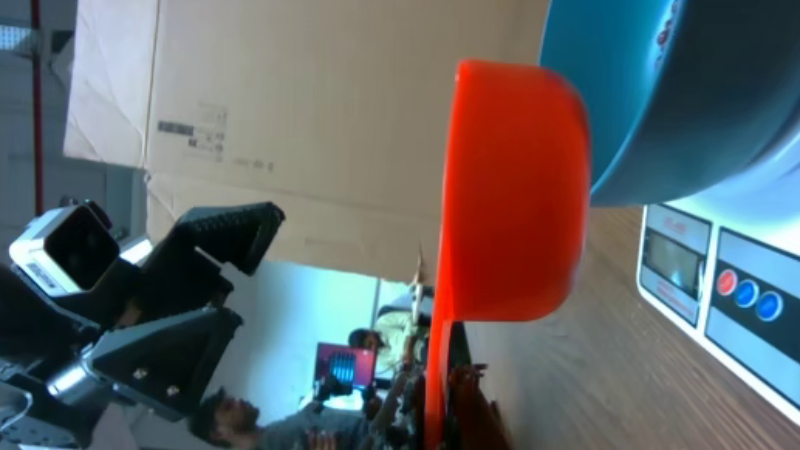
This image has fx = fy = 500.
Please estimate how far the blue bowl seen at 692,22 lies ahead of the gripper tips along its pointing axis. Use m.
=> Around 0.08 m forward.
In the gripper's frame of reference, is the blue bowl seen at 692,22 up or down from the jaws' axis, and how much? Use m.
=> For the arm to point straight at the blue bowl seen at 692,22, its up/down shift in the gripper's own frame is 0.06 m up.
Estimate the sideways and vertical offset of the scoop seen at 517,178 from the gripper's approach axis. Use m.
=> The alignment correction needed for the scoop seen at 517,178 in gripper coordinates is 0.01 m right and 0.04 m up.
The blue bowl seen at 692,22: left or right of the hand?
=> Right for the blue bowl seen at 692,22.
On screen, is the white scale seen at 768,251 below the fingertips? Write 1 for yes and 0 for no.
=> 0.
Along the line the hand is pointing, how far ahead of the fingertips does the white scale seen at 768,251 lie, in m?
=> Looks like 0.11 m.
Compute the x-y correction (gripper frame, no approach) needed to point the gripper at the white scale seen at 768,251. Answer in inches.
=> Move the gripper 5 in right and 1 in down.
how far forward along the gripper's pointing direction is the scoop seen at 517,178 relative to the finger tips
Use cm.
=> 2 cm ahead.
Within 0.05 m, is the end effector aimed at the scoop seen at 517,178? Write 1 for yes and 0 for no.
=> 1
